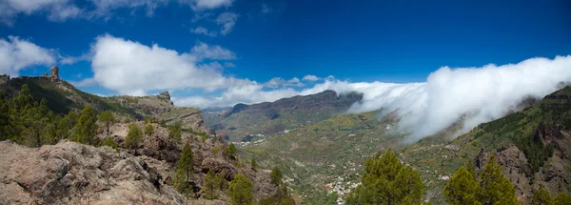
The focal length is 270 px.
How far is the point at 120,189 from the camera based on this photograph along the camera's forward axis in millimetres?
20656

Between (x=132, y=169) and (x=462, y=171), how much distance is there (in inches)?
1542

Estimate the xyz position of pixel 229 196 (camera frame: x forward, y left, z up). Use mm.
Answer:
(74438, 15524, -26271)

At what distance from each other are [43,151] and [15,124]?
5938 centimetres

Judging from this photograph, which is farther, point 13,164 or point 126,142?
point 126,142

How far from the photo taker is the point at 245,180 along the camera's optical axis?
67500mm

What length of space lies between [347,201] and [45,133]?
78551 mm

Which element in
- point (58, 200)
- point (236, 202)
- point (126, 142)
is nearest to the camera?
point (58, 200)

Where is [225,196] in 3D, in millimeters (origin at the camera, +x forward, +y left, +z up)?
(73938, 16738, -26095)

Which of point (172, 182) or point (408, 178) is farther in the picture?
point (172, 182)

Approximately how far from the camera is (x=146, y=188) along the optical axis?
74.5 feet

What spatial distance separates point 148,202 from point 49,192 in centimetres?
602

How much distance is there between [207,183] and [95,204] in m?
57.6

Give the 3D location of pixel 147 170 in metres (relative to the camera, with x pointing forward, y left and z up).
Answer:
(29.84, 15.48, -7.55)

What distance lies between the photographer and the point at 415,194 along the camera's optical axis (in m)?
38.7

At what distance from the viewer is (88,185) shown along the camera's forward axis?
1939 centimetres

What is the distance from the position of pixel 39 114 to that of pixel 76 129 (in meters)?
11.2

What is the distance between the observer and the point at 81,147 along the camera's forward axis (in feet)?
76.9

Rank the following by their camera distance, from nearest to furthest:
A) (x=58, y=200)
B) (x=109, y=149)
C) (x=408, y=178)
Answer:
1. (x=58, y=200)
2. (x=109, y=149)
3. (x=408, y=178)

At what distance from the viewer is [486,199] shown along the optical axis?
34844 millimetres

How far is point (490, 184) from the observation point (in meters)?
34.8

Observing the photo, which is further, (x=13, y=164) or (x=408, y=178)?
(x=408, y=178)

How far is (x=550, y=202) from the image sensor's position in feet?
130
